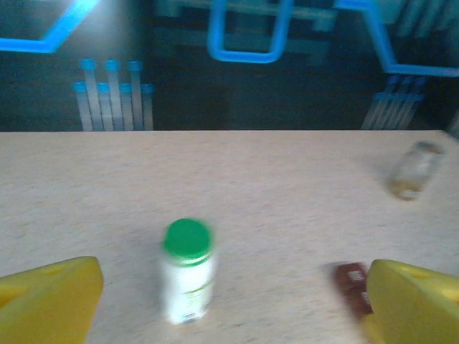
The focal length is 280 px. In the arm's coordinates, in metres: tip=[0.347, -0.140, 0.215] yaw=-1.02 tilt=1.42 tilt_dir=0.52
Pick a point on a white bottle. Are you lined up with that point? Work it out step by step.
White bottle: at (186, 276)
Where the gripper would land if lowered straight down: below the image
Error right in the image ≈ -0.020 m
Error up in the image ≈ 0.076 m
Image right, in the arm's axes = (cos(yaw), sin(yaw)) = (cos(-1.02), sin(-1.02)) = (0.523, -0.852)
Image up, in the arm's axes = (-sin(yaw), cos(yaw)) = (0.852, 0.523)
Move = error right * image right + error up * image up = -0.020 * (0.523, -0.852) + 0.076 * (0.852, 0.523) = (0.054, 0.057) m
Goal = tip + move = (0.347, -0.140) + (0.054, 0.057) = (0.401, -0.083) m
Distance to move = sqrt(0.054^2 + 0.057^2) = 0.079 m
Lined up (within 0.02 m)? 0.079 >= 0.02, so no
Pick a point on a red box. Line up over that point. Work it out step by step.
Red box: at (353, 285)
Where the gripper would land if lowered straight down: below the image
Error right in the image ≈ 0.159 m
Error up in the image ≈ 0.121 m
Image right, in the arm's axes = (cos(yaw), sin(yaw)) = (cos(-1.02), sin(-1.02)) = (0.523, -0.852)
Image up, in the arm's axes = (-sin(yaw), cos(yaw)) = (0.852, 0.523)
Move = error right * image right + error up * image up = 0.159 * (0.523, -0.852) + 0.121 * (0.852, 0.523) = (0.186, -0.072) m
Goal = tip + move = (0.347, -0.140) + (0.186, -0.072) = (0.533, -0.212) m
Distance to move = sqrt(0.186^2 + (-0.072)^2) = 0.199 m
Already lined up (within 0.02 m)? 0.199 >= 0.02, so no
